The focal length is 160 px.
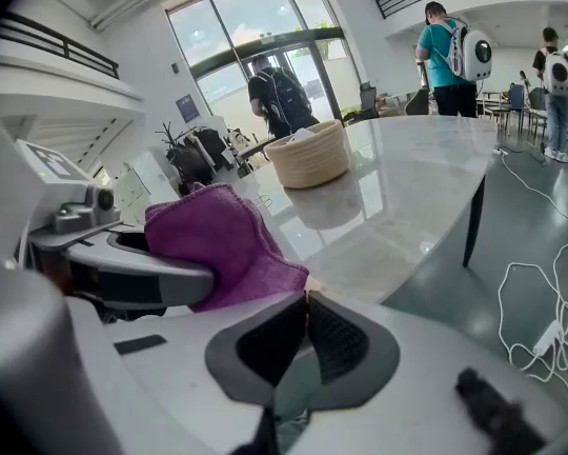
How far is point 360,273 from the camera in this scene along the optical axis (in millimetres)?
129

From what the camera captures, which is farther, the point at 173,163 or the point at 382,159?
the point at 173,163

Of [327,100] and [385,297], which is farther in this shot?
[327,100]

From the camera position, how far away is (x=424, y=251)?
0.358 ft

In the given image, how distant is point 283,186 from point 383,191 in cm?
23.1

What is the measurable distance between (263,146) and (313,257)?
7.864 feet

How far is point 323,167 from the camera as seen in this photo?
0.814 feet

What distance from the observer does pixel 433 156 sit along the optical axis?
0.193m

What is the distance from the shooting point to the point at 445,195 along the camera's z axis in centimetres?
13.2

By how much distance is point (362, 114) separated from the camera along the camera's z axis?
95.76 inches

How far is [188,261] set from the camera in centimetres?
10.9

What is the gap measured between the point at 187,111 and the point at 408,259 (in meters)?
3.488

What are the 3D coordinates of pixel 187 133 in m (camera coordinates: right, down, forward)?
(-1.683, -1.537, 2.274)

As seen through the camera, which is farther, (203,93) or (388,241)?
(203,93)

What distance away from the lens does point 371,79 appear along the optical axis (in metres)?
2.429

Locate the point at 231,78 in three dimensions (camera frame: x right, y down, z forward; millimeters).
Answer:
(-1128, -2838, 2325)

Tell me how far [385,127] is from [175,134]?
10.891 feet

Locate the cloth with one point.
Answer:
(215, 240)
